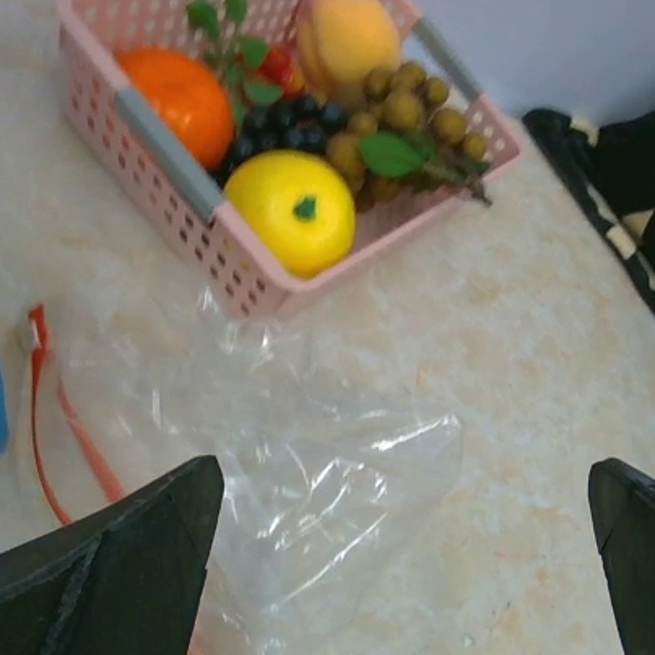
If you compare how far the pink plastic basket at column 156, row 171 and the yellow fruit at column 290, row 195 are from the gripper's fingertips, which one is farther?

The pink plastic basket.

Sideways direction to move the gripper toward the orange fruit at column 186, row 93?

Left.

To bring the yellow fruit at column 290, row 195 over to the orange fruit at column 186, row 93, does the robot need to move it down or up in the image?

Up.

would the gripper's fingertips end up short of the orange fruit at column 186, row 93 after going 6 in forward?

Yes.

